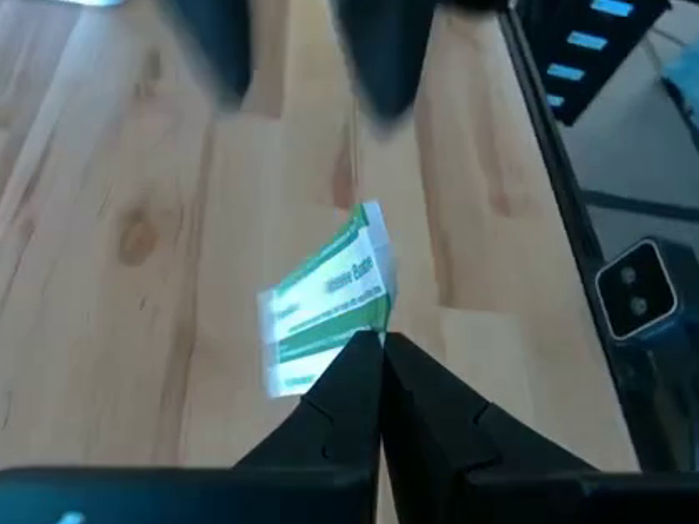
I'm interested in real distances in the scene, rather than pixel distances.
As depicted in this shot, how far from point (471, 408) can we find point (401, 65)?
0.081 meters

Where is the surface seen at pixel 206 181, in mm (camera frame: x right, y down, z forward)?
(-78, -44, 292)

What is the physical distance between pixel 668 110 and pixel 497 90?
87.47 inches

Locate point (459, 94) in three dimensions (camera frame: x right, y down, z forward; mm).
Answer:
(80, -122, 397)

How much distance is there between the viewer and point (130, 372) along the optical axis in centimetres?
22.5

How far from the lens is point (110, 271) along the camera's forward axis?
24.8cm

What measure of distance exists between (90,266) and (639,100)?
2454mm

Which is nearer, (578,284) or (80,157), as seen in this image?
(80,157)

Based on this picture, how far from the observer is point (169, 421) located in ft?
0.715

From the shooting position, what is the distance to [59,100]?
0.297m

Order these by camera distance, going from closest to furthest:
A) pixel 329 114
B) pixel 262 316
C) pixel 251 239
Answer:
pixel 262 316 < pixel 251 239 < pixel 329 114

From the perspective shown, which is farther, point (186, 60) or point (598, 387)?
point (186, 60)

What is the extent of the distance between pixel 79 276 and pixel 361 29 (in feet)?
0.577

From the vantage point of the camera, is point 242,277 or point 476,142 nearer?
point 242,277

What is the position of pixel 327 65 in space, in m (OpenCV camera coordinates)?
(-0.015, -0.136, 0.376)

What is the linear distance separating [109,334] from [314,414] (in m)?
0.190

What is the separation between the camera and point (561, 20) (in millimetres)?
609

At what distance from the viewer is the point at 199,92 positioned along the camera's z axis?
1.077ft

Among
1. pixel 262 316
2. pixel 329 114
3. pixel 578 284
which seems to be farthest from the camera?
pixel 329 114

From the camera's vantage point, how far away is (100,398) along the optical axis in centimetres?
21.6

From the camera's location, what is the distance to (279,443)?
2.45 inches

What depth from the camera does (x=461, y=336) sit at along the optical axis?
27.8cm

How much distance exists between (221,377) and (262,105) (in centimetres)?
18.0
